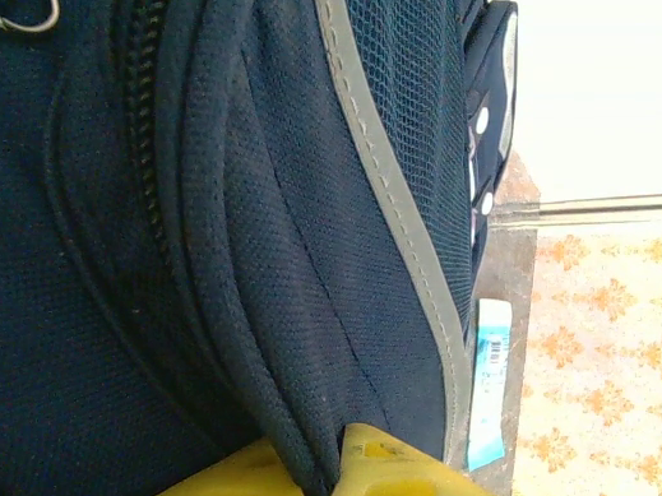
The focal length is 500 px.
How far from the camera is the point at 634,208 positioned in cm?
70.6

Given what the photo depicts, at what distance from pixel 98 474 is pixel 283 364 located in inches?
1.39

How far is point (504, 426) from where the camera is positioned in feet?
1.997

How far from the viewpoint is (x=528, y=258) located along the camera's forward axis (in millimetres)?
692

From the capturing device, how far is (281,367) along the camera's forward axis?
6.1 cm

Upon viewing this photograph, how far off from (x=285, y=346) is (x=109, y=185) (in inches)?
1.18

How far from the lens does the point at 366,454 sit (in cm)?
7.8

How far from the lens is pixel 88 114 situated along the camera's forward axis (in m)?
0.061

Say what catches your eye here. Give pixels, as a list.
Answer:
- metal ring (22, 3)

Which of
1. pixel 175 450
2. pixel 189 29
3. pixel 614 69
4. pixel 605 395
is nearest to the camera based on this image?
pixel 189 29

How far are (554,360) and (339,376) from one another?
72.1 cm

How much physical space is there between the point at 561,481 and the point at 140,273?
0.734 meters

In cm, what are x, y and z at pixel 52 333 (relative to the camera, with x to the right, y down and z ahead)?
(-3.8, 1.2, 6.7)

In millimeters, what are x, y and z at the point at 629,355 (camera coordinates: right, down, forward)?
(395, 142, 659)

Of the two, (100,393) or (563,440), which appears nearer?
(100,393)

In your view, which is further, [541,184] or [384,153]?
[541,184]

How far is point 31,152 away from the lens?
66 millimetres

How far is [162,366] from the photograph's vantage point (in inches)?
2.78
